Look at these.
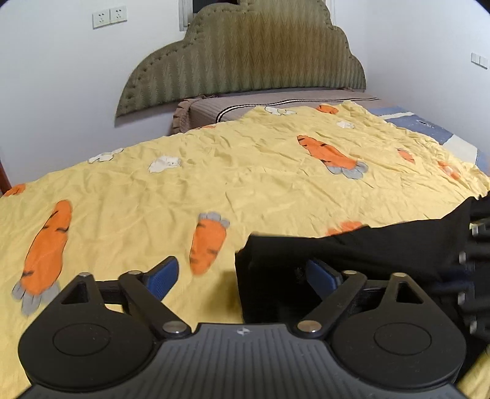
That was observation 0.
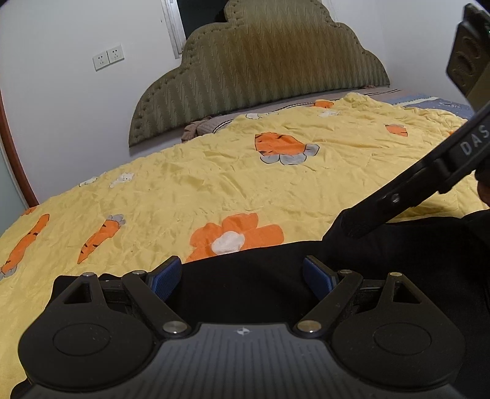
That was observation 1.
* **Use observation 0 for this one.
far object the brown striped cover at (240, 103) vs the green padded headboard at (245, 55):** The green padded headboard.
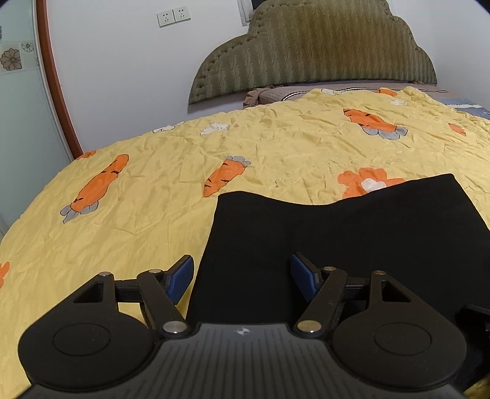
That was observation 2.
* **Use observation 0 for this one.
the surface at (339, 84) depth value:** 163cm.
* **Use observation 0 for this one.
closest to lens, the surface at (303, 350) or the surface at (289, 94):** The surface at (303, 350).
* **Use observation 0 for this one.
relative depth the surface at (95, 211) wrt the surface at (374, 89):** -153cm.
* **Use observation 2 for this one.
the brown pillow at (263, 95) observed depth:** 111cm.
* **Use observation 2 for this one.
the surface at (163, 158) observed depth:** 41cm.
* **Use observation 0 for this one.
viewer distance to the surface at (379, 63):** 166cm.
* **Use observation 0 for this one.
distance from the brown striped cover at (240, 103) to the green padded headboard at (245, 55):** 43cm.
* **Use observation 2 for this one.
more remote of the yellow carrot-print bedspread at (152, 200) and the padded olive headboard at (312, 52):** The padded olive headboard.
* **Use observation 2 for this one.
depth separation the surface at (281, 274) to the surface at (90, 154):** 44cm.
